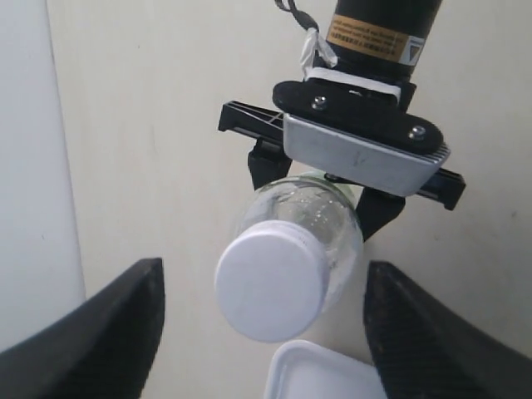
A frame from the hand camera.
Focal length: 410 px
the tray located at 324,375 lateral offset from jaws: 0.05 m to the right.
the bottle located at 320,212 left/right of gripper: Right.
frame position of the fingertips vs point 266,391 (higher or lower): Higher.
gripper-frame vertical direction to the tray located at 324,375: Down.
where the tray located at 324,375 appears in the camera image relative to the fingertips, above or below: Below.
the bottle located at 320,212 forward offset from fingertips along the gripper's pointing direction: 0.07 m.
